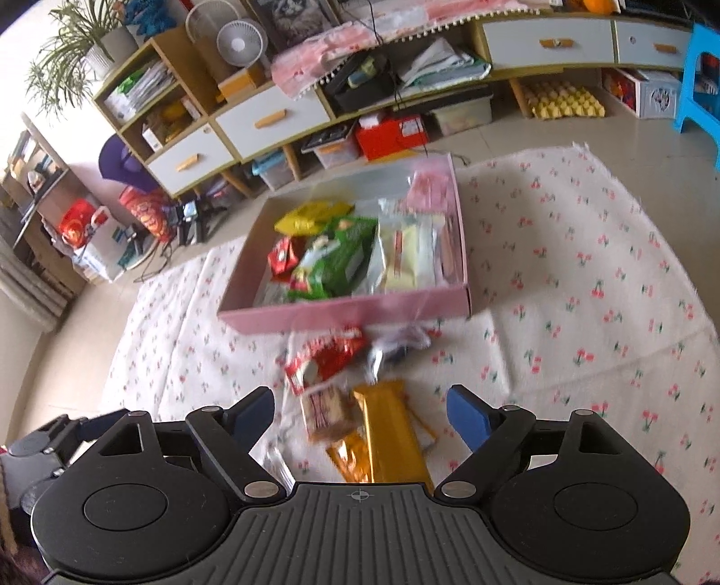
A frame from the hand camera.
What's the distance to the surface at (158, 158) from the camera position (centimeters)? I'd estimate 103.7 centimeters.
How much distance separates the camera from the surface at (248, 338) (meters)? Somewhere near 0.353 meters.
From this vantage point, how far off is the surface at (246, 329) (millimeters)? Maybe 344 millimeters.
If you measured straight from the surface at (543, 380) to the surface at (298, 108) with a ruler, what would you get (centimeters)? Roughly 105.1 centimeters.
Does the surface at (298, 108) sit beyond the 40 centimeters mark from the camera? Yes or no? yes
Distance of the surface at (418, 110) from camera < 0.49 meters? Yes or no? no
